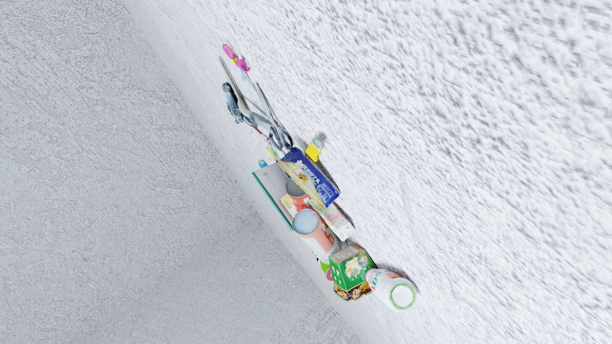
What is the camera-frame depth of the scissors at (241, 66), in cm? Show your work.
Opposite edges: (223, 43), (254, 90)
Real span across the view ≈ 12.8 cm
Span in the image = √((254 - 223)² + (90 - 43)²) = 56 px
Focal length ≈ 440 px
Distance from the camera = focal length · real span / span in the image = 440 · 12.8 / 56 = 100.6 cm
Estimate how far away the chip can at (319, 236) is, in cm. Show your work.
Opposite edges: (298, 212), (332, 253)
Real span across the view ≈ 13.6 cm
Span in the image = √((332 - 298)² + (253 - 212)²) = 53 px
Distance from the camera = focal length · real span / span in the image = 440 · 13.6 / 53 = 112.9 cm
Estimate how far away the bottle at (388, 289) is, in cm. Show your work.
Opposite edges: (370, 268), (412, 305)
Real span across the view ≈ 12.3 cm
Span in the image = √((412 - 370)² + (305 - 268)²) = 56 px
Distance from the camera = focal length · real span / span in the image = 440 · 12.3 / 56 = 96.6 cm
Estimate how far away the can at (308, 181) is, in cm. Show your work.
Opposite edges: (286, 153), (333, 201)
Real span across the view ≈ 14.5 cm
Span in the image = √((333 - 286)² + (201 - 153)²) = 67 px
Distance from the camera = focal length · real span / span in the image = 440 · 14.5 / 67 = 95.2 cm
